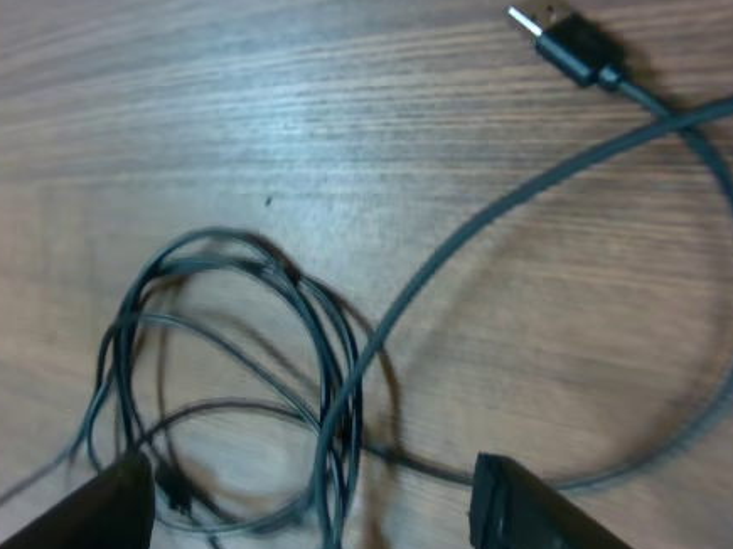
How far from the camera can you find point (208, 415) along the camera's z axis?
0.740 ft

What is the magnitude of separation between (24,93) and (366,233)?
0.683 feet

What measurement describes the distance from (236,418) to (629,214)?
0.521 feet

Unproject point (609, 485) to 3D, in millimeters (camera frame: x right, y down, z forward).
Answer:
(67, 59, 157)

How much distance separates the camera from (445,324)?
0.17 metres

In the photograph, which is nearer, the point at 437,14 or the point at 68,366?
the point at 437,14

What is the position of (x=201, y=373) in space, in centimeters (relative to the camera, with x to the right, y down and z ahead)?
(-7.0, 4.2, 22.6)

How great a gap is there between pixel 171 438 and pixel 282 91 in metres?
0.16

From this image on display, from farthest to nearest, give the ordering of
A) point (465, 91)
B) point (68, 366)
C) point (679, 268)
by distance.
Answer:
1. point (68, 366)
2. point (465, 91)
3. point (679, 268)

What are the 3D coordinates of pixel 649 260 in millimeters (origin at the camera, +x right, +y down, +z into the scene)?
(73, -4, 148)

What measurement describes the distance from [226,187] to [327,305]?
0.06m

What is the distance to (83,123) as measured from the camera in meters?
0.25

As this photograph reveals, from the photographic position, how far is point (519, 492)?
0.08 m

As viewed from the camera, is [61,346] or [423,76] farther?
[61,346]

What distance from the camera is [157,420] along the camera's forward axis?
24.0 centimetres

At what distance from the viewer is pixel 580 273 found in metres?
0.16

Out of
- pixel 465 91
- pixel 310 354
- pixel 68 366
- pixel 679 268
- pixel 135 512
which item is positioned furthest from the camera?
pixel 68 366

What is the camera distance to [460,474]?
17.7 cm

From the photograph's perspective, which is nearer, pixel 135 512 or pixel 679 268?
pixel 135 512

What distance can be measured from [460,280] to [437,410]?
4.3 centimetres

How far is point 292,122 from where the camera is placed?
0.635 feet

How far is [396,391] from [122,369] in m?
0.14

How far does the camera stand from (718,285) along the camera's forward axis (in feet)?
0.47
